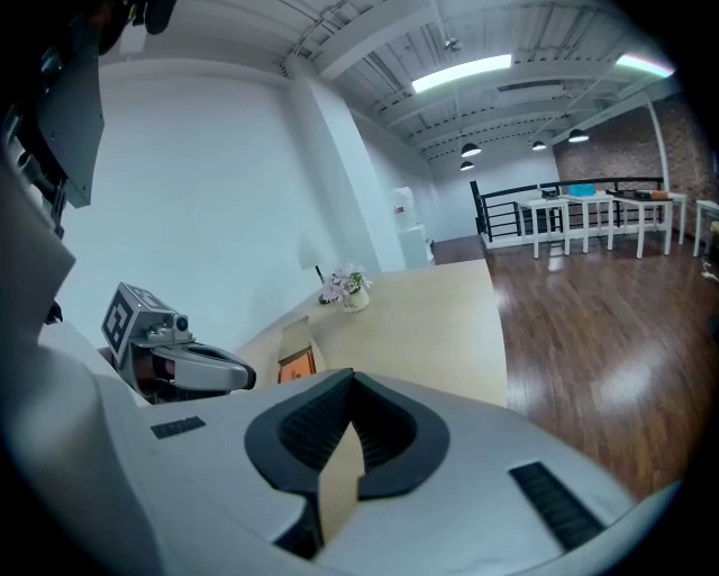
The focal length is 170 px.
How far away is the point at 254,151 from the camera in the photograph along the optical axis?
2.736 feet

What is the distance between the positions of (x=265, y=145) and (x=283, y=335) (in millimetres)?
1259

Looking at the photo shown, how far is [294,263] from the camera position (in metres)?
1.050

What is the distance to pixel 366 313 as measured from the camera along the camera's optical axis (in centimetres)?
64.5

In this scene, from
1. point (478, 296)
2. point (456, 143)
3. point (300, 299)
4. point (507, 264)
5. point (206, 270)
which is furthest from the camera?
point (456, 143)

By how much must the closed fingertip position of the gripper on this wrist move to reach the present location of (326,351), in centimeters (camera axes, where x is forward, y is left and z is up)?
(40.3, 8.9, -15.1)

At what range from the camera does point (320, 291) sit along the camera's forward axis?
1120 millimetres

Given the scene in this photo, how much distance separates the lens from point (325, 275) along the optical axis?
1.244 meters

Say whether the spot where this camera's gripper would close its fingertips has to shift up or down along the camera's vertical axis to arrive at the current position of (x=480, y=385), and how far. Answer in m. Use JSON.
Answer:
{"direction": "down", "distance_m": 0.125}

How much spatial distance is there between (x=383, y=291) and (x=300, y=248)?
18.01 inches

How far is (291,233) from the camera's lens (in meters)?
1.046

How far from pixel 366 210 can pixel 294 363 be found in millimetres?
1253

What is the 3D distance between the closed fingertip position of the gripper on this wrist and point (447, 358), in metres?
0.318

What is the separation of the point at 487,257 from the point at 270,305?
10.067 feet

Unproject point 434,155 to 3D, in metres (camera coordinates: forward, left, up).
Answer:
(4.009, -2.274, 3.843)

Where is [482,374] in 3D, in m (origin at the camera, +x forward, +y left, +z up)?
(0.257, -0.238, -0.166)

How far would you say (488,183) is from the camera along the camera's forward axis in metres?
3.513

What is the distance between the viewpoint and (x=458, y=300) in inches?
19.37

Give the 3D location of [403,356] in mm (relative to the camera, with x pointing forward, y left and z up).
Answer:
(385, -114, -168)

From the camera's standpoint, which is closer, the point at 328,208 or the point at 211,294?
the point at 211,294

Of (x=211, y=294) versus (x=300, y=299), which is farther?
(x=300, y=299)

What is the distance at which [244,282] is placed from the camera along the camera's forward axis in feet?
2.608

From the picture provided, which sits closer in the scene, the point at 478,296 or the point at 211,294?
the point at 478,296

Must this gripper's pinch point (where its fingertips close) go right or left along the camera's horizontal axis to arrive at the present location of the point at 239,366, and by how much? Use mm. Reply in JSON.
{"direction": "left", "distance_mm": 105}

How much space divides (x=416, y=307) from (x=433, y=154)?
5652 mm

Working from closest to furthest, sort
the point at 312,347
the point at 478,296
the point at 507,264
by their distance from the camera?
the point at 312,347
the point at 478,296
the point at 507,264

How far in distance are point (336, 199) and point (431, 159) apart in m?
4.829
